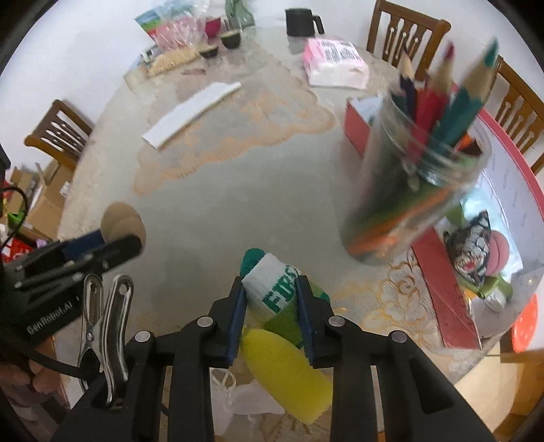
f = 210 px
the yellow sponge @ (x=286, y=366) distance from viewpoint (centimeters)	9
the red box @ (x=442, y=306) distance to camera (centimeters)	13
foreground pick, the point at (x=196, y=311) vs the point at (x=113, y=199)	point at (x=196, y=311)
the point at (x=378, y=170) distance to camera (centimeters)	9
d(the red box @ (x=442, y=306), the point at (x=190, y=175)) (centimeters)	30
